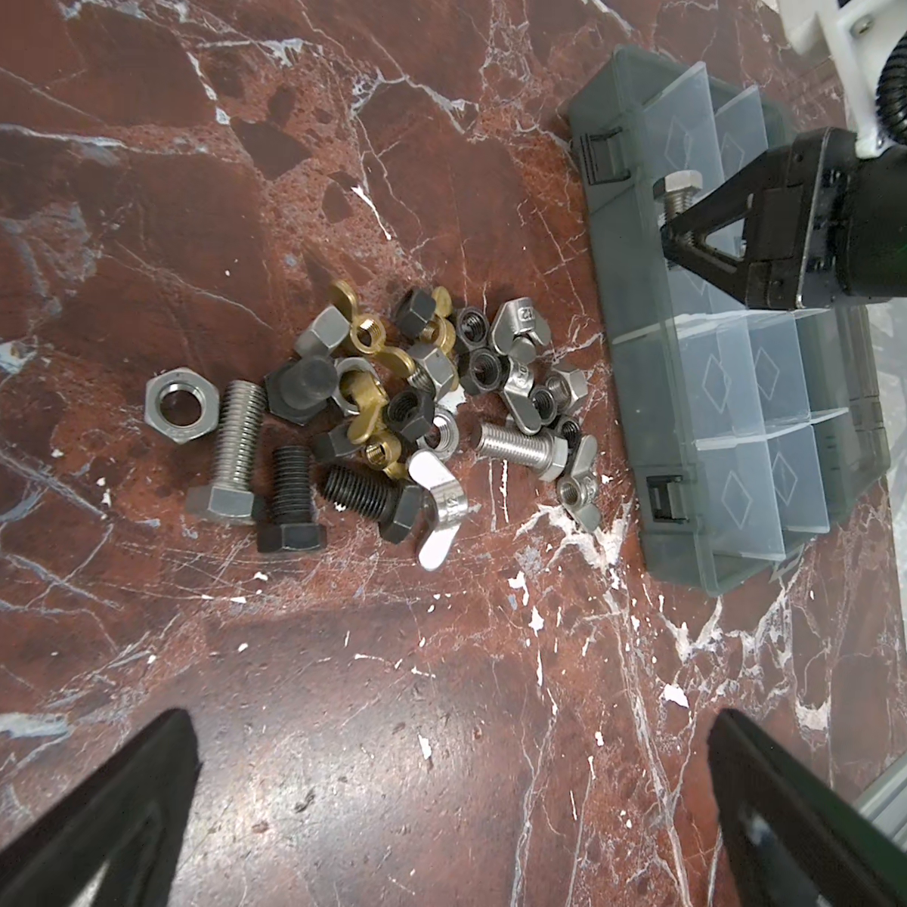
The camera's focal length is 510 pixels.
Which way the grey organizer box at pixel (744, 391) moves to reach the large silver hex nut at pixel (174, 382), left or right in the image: left.
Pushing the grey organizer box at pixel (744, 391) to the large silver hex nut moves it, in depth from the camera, closer
